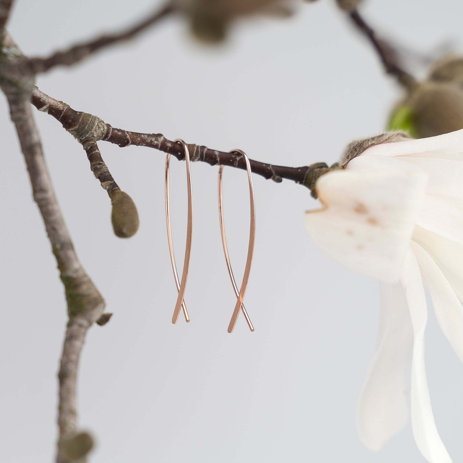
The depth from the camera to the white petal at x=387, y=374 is 15.1cm.
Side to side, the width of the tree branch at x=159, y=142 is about 0.3cm.
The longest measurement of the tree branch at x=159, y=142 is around 6.0cm.
